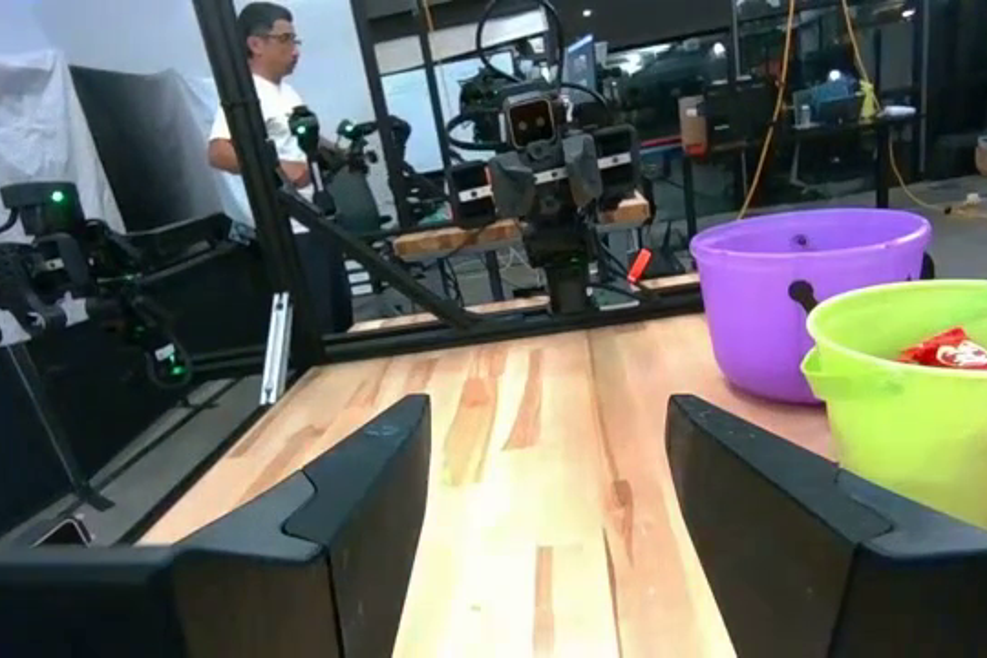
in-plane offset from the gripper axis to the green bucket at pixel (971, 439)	Right 205 mm; down 90 mm.
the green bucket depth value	274 mm.
